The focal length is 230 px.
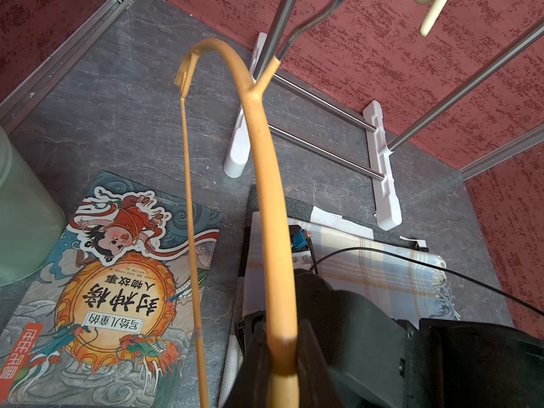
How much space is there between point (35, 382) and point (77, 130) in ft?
0.933

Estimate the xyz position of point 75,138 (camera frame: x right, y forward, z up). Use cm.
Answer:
(-27.4, 33.4, 8.7)

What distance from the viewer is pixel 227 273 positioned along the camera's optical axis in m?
0.343

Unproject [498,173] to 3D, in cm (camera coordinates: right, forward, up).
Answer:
(81.1, 77.5, 10.2)

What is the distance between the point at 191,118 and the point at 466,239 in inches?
31.93

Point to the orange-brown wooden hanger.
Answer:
(269, 211)

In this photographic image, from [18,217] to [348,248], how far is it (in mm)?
419

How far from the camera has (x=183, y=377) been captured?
0.275 m

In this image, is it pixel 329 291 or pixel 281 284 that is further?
pixel 329 291

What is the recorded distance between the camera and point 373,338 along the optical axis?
11.0cm

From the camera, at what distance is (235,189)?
0.406 m

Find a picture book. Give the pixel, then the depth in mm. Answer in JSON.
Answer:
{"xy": [118, 282], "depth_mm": 281}

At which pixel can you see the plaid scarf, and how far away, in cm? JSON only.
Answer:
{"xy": [366, 261], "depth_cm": 42.8}

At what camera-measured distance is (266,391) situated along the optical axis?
0.067m

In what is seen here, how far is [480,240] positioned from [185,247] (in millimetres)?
869

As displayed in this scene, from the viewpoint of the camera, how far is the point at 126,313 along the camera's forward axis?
0.897 feet

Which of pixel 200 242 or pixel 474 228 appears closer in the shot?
pixel 200 242

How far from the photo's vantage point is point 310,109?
0.593m

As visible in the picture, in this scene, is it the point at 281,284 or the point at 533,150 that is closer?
the point at 281,284

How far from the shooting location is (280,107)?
0.549 m
